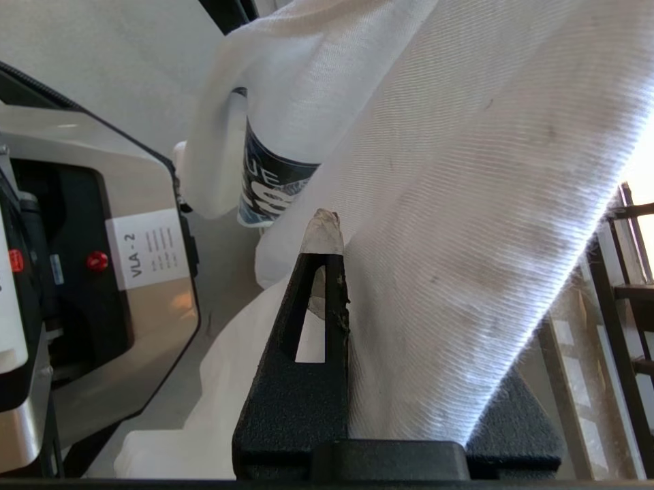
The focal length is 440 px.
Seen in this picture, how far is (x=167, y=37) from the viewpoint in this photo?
88.9cm

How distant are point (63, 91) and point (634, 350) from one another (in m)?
1.11

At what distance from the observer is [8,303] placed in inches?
15.34

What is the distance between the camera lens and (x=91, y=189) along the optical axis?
24.37 inches

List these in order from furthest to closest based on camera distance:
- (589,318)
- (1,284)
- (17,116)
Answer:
(589,318) → (17,116) → (1,284)

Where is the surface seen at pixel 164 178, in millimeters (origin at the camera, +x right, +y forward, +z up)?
(-235, 647, 96)

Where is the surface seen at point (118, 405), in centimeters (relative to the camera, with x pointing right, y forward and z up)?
(-28.6, 60.7, -22.3)

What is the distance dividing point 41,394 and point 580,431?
0.83 meters

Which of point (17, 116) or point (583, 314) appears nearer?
point (17, 116)

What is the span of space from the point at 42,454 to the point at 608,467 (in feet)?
2.92

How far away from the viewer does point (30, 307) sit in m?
0.42

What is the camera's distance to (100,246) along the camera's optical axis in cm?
61.6

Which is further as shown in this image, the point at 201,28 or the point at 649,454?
the point at 201,28

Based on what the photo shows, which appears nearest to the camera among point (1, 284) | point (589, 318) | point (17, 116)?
point (1, 284)

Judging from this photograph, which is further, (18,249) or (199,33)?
(199,33)

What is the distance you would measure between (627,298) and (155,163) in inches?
30.24

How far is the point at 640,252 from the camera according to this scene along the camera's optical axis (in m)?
0.73

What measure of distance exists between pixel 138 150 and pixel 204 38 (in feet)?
1.29

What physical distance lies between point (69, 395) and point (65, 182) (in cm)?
28.9

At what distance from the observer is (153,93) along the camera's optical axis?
871mm

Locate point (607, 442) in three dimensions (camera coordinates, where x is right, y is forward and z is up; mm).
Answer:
(509, 779, -358)

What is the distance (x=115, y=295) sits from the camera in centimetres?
61.6

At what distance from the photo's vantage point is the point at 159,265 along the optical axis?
629mm
